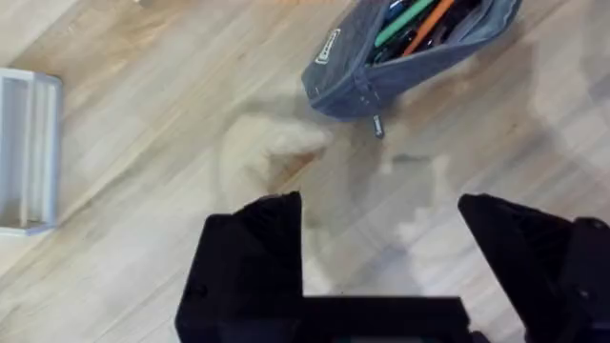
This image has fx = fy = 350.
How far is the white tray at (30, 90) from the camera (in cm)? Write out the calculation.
Physical span ≈ 18.0 cm
Edge pixels: (31, 72), (31, 234)
Apparent span = 234 − 72 = 162 px
Depth = focal length × physical span ÷ apparent span = 350 × 18.0 ÷ 162 = 38.9 cm
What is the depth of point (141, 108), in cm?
41.3
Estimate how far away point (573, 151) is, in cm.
40.2
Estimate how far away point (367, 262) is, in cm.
42.0
